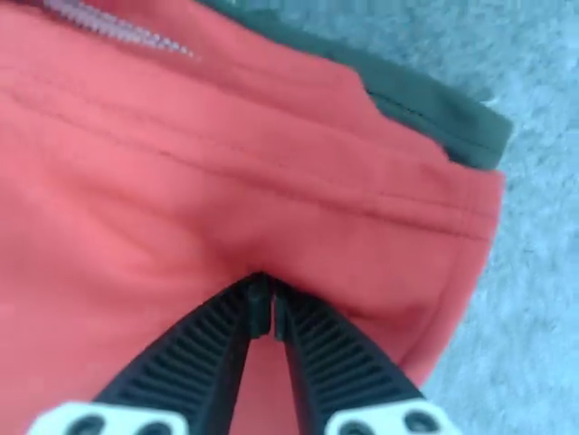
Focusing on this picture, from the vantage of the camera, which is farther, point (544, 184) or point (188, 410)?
point (544, 184)

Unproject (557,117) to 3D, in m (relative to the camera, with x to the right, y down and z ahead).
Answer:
(0.101, -0.039, 0.160)

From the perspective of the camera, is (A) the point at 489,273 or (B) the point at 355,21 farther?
(A) the point at 489,273

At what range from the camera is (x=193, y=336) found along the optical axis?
10.1 centimetres

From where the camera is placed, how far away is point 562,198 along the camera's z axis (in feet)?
0.548

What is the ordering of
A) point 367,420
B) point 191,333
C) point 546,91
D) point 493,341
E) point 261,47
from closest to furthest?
point 367,420, point 191,333, point 261,47, point 546,91, point 493,341

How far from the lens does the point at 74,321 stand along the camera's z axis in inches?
5.81

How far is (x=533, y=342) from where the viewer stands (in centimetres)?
18.0

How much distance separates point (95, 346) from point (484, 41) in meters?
0.182

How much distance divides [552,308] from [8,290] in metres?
0.214

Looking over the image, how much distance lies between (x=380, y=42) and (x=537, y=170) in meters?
0.081

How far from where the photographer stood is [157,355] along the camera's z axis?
0.305 feet

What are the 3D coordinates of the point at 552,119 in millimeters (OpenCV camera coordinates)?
(99, -38, 160)

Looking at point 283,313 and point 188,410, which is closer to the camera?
point 188,410

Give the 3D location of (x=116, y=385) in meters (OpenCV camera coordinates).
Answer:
(-0.037, 0.034, 0.084)

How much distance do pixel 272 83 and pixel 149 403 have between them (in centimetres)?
10.1

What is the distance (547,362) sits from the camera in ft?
0.600

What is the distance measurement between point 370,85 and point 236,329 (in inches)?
3.58

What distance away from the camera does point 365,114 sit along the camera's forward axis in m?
0.141

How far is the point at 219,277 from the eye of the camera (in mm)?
148

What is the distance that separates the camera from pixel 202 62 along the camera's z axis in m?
0.134

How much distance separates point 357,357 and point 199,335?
0.039 metres

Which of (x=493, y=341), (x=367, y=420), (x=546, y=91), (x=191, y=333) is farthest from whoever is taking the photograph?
(x=493, y=341)
